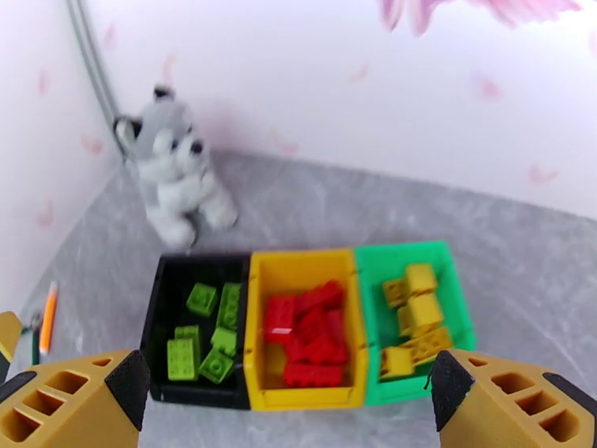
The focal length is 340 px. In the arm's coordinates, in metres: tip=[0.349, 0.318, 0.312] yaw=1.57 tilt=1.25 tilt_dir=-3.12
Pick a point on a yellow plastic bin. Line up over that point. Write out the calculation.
Yellow plastic bin: pixel (283, 272)
Where the gripper would land: (310, 441)
Offset right in the image ≈ -0.025 m
Offset up in the image ≈ 0.201 m
Image right, in the arm's axes = (cos(yaw), sin(yaw)) = (cos(1.57), sin(1.57)) = (0.001, 1.000)
Image up, in the arm's axes = (-sin(yaw), cos(yaw)) = (-1.000, 0.001)
Move = offset right * image right + offset up * image up = -0.025 * (0.001, 1.000) + 0.201 * (-1.000, 0.001) = (-0.201, -0.025) m
Goal = tip + move = (0.349, 0.318) + (-0.201, -0.025) = (0.148, 0.293) m
Distance to move = sqrt((-0.201)^2 + (-0.025)^2) = 0.203 m
Lined up to begin with (within 0.02 m)? 0.203 >= 0.02, so no
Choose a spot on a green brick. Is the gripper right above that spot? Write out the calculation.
Green brick: pixel (202, 302)
Where the gripper would land: (310, 441)
Offset right in the image ≈ -0.135 m
Offset up in the image ≈ 0.178 m
Image right, in the arm's axes = (cos(yaw), sin(yaw)) = (cos(1.57), sin(1.57)) = (0.001, 1.000)
Image up, in the arm's axes = (-sin(yaw), cos(yaw)) = (-1.000, 0.001)
Move = offset right * image right + offset up * image up = -0.135 * (0.001, 1.000) + 0.178 * (-1.000, 0.001) = (-0.178, -0.135) m
Goal = tip + move = (0.349, 0.318) + (-0.178, -0.135) = (0.171, 0.183) m
Distance to move = sqrt((-0.178)^2 + (-0.135)^2) = 0.223 m
Lined up (within 0.02 m)? 0.223 >= 0.02, so no
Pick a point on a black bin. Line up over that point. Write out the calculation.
Black bin: pixel (214, 270)
Where the gripper would land: (310, 441)
Offset right in the image ≈ -0.111 m
Offset up in the image ≈ 0.205 m
Image right, in the arm's axes = (cos(yaw), sin(yaw)) = (cos(1.57), sin(1.57)) = (0.001, 1.000)
Image up, in the arm's axes = (-sin(yaw), cos(yaw)) = (-1.000, 0.001)
Move = offset right * image right + offset up * image up = -0.111 * (0.001, 1.000) + 0.205 * (-1.000, 0.001) = (-0.205, -0.111) m
Goal = tip + move = (0.349, 0.318) + (-0.205, -0.111) = (0.144, 0.207) m
Distance to move = sqrt((-0.205)^2 + (-0.111)^2) = 0.233 m
Lined up to begin with (within 0.02 m)? 0.233 >= 0.02, so no
